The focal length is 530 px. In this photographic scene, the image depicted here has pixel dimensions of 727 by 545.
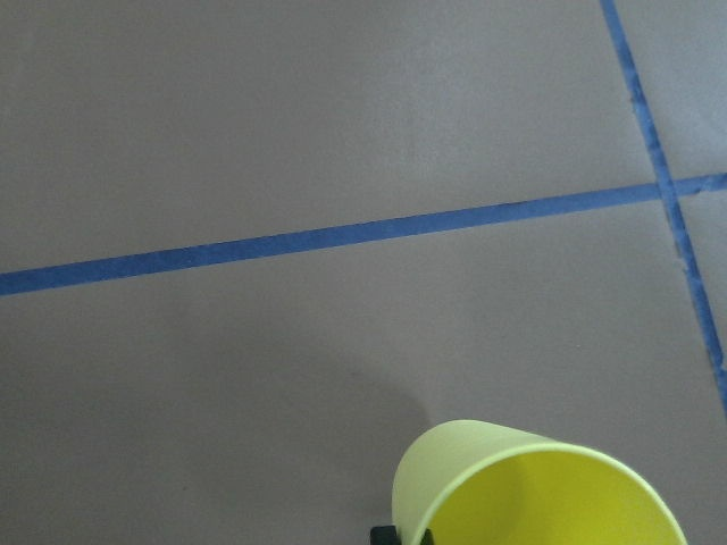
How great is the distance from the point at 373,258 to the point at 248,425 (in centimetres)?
9.6

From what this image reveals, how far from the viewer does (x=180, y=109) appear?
253 mm

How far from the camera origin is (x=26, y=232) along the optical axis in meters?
0.230

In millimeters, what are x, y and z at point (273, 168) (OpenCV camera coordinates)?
(-44, -52, 256)

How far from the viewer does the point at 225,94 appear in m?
0.258

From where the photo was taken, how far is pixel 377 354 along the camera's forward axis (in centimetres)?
24.9

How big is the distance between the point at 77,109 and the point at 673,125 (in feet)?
1.040

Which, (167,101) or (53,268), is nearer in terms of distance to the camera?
(53,268)

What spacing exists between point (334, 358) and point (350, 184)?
0.281 feet

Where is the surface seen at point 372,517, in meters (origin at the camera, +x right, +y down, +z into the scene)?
(0.004, 0.108, 0.235)

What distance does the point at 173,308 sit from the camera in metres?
0.236

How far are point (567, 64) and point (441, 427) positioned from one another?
0.213 meters

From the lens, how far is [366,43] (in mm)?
277

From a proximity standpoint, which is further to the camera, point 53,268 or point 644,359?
point 644,359

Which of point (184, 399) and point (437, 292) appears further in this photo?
point (437, 292)

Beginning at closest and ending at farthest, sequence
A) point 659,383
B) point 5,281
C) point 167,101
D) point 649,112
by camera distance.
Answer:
point 5,281 → point 167,101 → point 659,383 → point 649,112

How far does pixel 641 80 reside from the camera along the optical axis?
30.7 cm

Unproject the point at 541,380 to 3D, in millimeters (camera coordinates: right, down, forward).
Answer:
(88, 52, 262)

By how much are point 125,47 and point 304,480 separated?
0.722ft

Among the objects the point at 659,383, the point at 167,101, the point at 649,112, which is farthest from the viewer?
the point at 649,112

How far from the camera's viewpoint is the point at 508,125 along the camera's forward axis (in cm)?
28.5

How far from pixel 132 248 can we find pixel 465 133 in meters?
0.175

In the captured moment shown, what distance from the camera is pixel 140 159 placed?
24.5cm
